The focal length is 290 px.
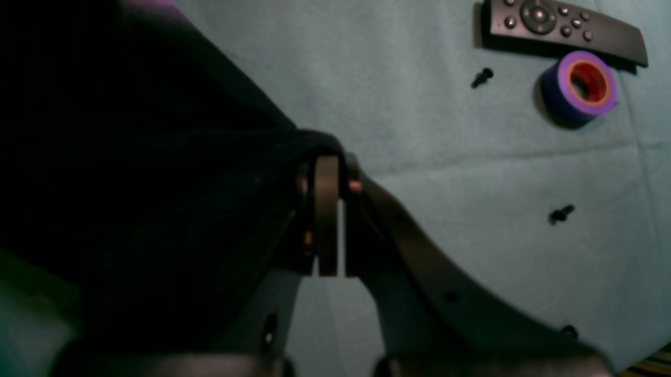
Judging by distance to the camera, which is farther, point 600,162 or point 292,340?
point 600,162

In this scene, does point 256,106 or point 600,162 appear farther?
point 600,162

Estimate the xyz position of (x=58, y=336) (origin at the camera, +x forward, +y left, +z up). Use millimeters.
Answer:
(144, 141, -76)

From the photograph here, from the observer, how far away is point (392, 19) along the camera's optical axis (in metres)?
0.220

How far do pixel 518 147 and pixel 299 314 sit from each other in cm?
20.1

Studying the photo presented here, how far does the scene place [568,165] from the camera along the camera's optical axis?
225 millimetres

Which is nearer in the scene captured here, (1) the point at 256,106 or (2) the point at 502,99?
(1) the point at 256,106

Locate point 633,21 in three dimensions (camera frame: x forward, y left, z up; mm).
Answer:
(252, -268, 151)

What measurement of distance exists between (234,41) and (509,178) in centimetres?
22.2

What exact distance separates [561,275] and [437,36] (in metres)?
0.204

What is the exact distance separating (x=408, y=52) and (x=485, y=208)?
13.0cm

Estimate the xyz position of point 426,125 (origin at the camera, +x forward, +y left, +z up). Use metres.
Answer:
(0.211, -0.066, 0.047)

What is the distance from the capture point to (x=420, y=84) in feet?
0.705

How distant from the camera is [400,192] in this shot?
0.199 meters

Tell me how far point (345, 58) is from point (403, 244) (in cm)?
17.6

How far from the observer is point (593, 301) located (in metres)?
0.212

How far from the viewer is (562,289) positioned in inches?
8.24

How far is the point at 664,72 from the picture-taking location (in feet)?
0.818

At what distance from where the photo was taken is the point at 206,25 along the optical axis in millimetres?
195

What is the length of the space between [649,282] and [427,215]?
195mm

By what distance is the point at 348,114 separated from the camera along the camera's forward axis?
0.662 ft
